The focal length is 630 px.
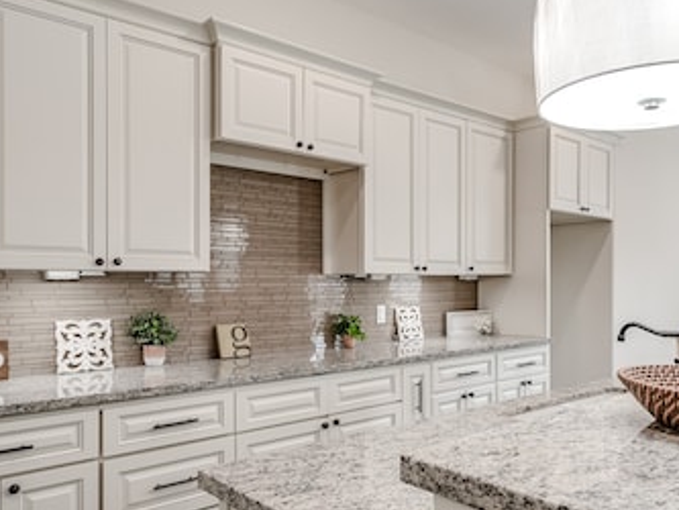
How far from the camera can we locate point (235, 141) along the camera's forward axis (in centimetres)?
285

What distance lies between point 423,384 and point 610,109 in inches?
88.7

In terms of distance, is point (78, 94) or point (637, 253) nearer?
point (78, 94)

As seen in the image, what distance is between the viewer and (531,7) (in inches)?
145

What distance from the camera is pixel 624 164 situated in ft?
16.5

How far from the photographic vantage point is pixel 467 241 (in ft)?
13.0

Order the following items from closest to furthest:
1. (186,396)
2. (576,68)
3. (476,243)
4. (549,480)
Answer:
(549,480) → (576,68) → (186,396) → (476,243)

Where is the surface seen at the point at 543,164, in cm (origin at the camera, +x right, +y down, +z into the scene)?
(135, -60, 408)

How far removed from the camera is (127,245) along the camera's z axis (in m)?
2.59

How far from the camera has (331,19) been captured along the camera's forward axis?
3.66 meters

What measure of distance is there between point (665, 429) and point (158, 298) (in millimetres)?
2496

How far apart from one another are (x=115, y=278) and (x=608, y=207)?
11.3 feet

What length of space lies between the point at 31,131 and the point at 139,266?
0.64 meters

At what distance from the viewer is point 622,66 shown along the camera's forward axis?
3.37 ft

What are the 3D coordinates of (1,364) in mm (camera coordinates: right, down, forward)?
(-1309, 426, 2503)

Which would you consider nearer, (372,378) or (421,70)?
(372,378)

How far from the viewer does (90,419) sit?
2228 mm

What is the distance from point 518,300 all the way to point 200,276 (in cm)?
223

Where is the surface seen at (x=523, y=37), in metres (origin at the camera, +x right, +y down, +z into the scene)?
(1.23, -1.44, 4.12)

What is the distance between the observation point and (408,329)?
3991 mm

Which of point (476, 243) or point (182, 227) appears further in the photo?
point (476, 243)

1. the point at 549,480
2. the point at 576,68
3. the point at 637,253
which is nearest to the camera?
the point at 549,480

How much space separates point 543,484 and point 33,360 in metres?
2.47
